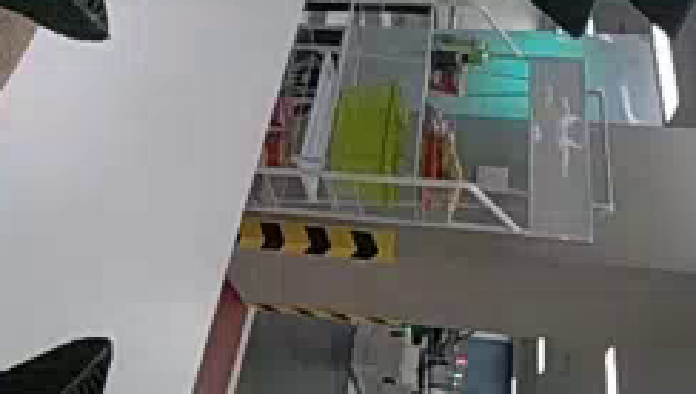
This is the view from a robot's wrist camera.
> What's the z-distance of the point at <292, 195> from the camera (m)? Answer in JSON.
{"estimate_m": 2.41}
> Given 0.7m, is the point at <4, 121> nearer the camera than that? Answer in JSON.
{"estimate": true}
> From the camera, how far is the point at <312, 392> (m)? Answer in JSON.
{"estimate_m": 5.06}
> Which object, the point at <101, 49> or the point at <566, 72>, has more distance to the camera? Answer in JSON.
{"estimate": "point at <566, 72>"}
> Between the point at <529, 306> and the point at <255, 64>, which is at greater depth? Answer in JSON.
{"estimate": "point at <529, 306>"}
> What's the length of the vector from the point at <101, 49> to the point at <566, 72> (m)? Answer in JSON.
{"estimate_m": 1.99}
